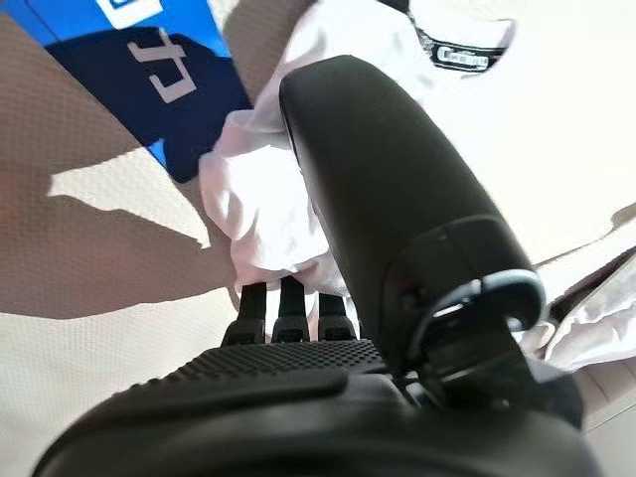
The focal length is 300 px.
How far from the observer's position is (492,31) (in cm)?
15.1

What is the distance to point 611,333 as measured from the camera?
58.0 cm

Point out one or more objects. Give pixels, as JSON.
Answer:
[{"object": "white garment", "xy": [263, 214]}, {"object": "blue tag", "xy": [170, 70]}]
